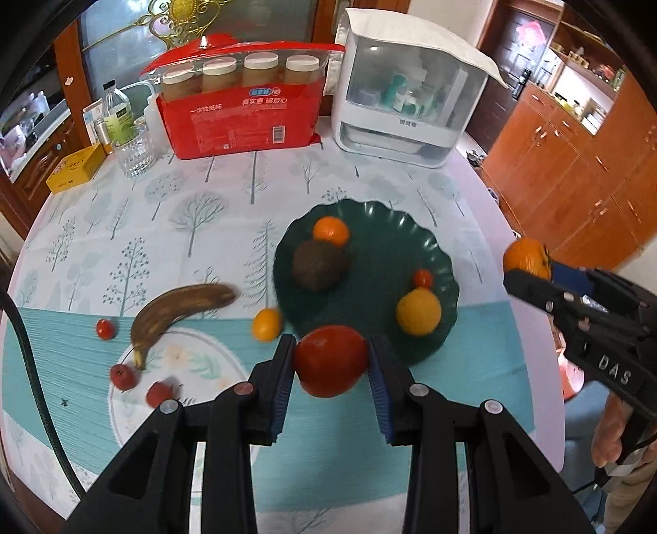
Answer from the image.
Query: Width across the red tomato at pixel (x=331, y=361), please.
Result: Around 33 mm.
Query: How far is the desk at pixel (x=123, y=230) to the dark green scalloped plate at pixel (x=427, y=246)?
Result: Around 480 mm.
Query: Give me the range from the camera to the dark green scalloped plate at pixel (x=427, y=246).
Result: Around 340 mm.
